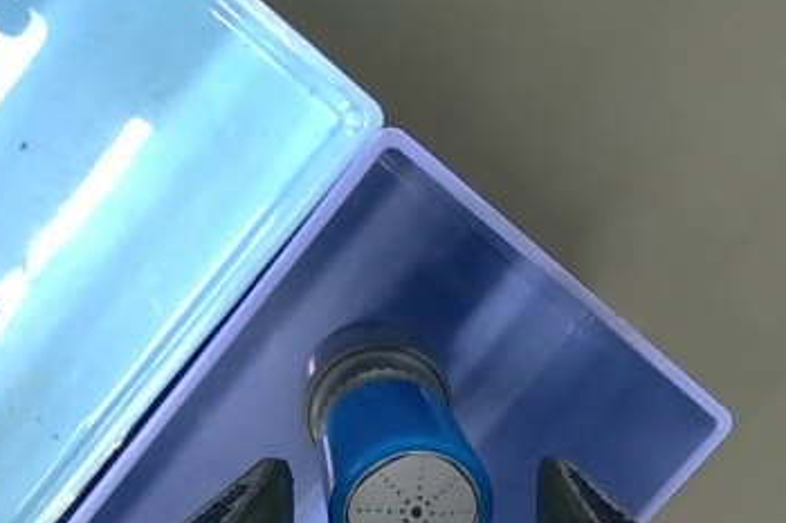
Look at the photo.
[INFO] remaining stroke from the jaw tips to the purple-blue bin seen at (x=506, y=297): 2.4 inches
[INFO] the purple-blue bin seen at (x=506, y=297) left/right of gripper: Right
[INFO] sensor-to-small blue-capped bottle seen at (x=403, y=490) distance: 5.6 inches
